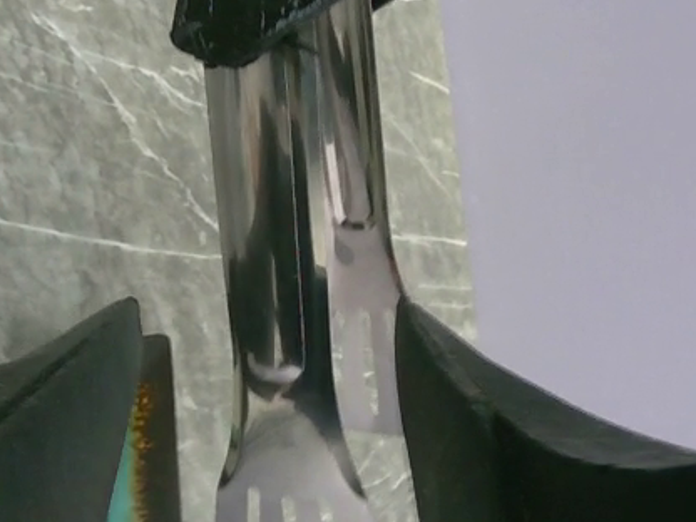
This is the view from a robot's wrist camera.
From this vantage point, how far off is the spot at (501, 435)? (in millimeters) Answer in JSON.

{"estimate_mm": 78}

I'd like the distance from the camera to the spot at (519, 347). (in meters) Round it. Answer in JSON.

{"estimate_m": 0.67}

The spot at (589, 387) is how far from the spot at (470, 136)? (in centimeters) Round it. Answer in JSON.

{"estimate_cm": 26}

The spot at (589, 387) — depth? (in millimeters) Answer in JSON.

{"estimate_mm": 633}

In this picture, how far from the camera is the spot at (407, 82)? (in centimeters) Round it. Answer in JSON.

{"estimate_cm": 59}

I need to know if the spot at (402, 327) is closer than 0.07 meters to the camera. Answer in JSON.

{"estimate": false}

